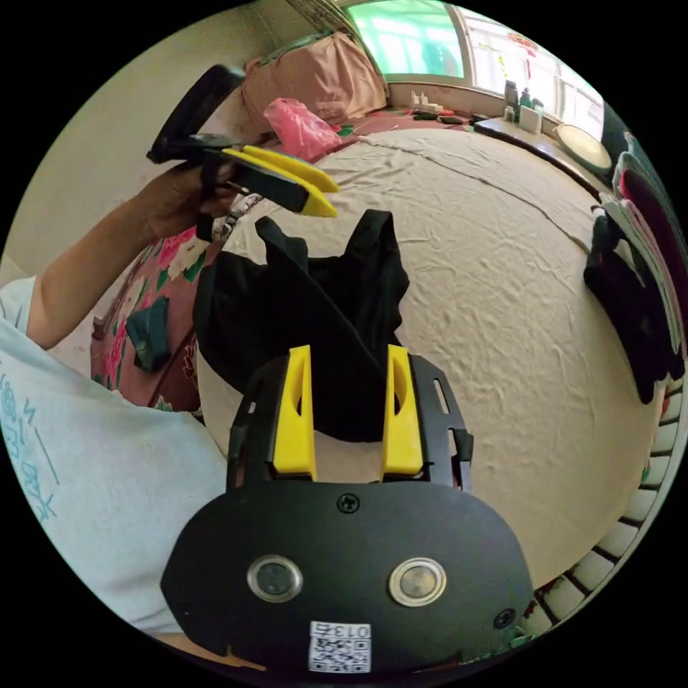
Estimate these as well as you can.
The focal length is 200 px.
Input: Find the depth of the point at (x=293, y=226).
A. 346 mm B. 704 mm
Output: A. 346 mm
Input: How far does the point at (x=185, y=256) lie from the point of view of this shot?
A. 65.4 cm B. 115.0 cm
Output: A. 65.4 cm
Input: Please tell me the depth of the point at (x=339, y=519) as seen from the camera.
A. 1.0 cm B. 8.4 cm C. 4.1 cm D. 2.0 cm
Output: C. 4.1 cm
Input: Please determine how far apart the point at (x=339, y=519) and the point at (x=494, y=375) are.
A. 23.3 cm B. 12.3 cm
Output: A. 23.3 cm
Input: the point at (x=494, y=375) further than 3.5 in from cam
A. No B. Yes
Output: B. Yes
